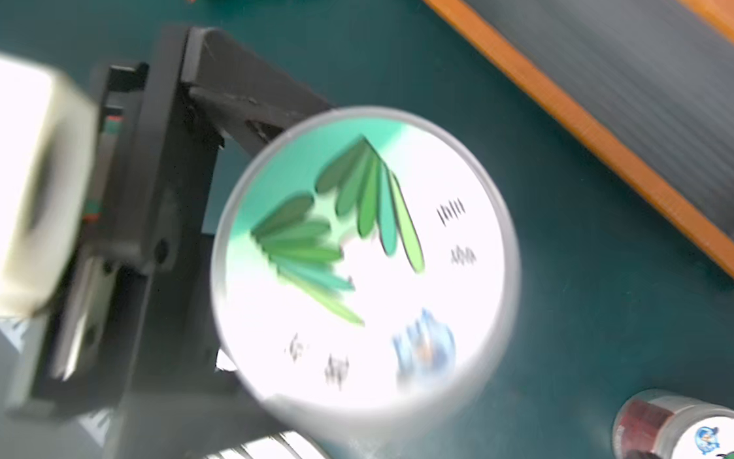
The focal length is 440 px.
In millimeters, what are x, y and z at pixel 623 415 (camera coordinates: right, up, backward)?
(221, -149, -357)

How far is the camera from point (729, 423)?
27.9 cm

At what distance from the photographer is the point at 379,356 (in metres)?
0.117

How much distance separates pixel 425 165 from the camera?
0.127 metres

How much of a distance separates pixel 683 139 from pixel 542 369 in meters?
0.245

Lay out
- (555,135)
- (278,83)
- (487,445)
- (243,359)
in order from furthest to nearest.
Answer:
(555,135) > (487,445) > (278,83) > (243,359)

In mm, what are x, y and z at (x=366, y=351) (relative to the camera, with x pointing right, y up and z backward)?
(1, -30, -118)

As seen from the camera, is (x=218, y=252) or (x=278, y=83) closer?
(x=218, y=252)

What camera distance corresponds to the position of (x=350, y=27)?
0.466 m

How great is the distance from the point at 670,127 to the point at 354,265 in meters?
0.416

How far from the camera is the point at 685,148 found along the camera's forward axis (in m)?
0.394

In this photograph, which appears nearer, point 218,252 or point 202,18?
point 218,252

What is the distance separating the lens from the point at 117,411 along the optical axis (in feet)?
0.407

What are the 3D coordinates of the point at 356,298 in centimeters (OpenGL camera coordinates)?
(-0.2, -1.8, -12.4)

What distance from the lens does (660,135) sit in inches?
15.74

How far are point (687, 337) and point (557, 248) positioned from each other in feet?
0.440

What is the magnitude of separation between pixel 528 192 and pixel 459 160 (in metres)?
0.315

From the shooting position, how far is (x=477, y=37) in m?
0.417

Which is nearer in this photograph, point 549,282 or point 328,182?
point 328,182

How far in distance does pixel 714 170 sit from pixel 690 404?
21.1 cm

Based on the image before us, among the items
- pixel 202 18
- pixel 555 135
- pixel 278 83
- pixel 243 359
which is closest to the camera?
pixel 243 359

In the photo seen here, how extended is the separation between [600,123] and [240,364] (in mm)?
413

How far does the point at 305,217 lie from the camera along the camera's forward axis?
12.8 centimetres
